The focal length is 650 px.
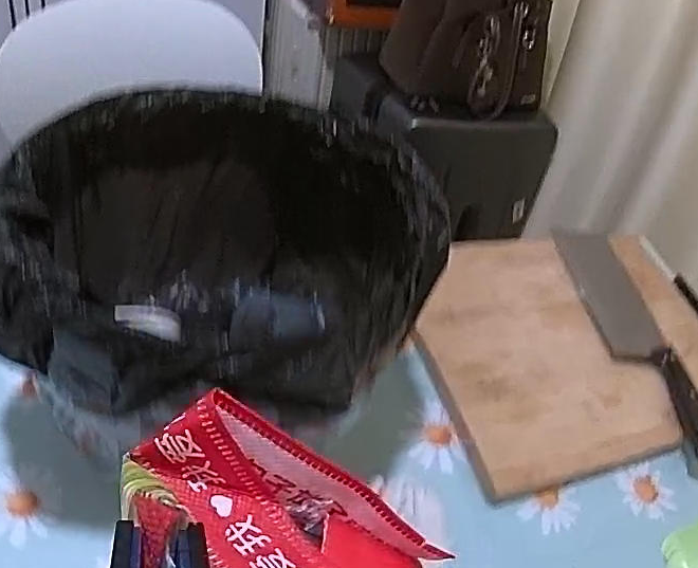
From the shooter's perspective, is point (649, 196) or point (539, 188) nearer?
point (649, 196)

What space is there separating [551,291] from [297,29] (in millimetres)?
891

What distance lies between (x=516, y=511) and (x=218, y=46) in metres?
0.77

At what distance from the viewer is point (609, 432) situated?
50.6 centimetres

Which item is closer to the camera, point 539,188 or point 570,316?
point 570,316

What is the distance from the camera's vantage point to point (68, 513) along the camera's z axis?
1.214 ft

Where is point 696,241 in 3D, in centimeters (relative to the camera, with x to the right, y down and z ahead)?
(60.4, -9.1, 100.3)

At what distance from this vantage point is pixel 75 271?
1.366 ft

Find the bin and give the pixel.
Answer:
(209, 244)

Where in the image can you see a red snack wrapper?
(292, 539)

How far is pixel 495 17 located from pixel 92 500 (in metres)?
0.95

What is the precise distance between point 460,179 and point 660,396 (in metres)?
0.68

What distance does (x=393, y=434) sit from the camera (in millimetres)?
476

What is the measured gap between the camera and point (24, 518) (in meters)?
0.36

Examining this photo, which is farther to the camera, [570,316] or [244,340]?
[570,316]

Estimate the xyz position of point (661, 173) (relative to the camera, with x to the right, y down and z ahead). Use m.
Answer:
(0.549, -0.200, 1.023)

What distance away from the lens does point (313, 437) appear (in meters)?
0.35

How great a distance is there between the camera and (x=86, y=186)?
0.41 metres

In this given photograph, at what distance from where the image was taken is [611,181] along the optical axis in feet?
3.81
